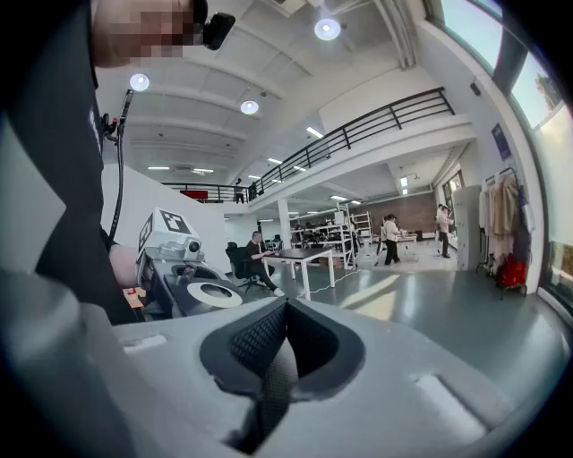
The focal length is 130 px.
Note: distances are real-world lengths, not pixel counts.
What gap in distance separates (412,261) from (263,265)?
405.1 cm

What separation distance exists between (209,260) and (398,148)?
17.455ft

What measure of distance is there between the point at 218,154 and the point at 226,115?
2.257m

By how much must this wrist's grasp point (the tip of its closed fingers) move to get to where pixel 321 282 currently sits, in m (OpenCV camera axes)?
(0.689, 1.040, 2.461)

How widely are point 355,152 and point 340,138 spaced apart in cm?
78.9

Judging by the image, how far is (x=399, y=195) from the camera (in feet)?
17.492

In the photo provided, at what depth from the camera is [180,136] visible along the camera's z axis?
409.1 centimetres

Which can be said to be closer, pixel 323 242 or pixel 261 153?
pixel 323 242

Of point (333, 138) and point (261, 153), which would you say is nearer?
point (333, 138)

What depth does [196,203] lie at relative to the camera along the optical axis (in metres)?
3.496

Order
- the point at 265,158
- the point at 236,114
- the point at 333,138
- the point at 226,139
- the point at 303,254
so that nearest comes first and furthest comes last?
the point at 303,254
the point at 333,138
the point at 236,114
the point at 226,139
the point at 265,158

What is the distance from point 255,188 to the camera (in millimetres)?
5938

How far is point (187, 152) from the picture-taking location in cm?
507.1

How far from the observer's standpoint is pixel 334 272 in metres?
3.050

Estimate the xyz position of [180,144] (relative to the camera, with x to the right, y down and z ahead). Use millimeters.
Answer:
(-4697, -3659, 4405)

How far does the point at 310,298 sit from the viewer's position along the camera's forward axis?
182.2cm

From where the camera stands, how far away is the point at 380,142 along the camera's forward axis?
2105 mm

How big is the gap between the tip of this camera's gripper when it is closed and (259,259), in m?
2.633

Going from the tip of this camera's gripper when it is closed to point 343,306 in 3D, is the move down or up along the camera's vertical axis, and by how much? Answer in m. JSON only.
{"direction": "down", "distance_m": 1.007}

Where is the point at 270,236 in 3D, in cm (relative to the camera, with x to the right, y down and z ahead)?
(-103.5, 52.3, 811.1)

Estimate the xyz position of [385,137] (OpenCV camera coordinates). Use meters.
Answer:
(1.912, -1.783, 2.008)

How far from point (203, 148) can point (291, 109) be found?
4326mm

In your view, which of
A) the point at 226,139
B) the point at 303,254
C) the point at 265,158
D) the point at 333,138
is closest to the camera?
the point at 303,254

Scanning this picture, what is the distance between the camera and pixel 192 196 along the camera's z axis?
4.585 m

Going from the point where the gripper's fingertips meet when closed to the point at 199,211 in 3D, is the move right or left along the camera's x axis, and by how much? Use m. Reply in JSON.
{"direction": "left", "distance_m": 2.596}

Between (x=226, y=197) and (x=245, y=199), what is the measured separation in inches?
38.38

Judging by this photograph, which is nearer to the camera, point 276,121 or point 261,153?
point 276,121
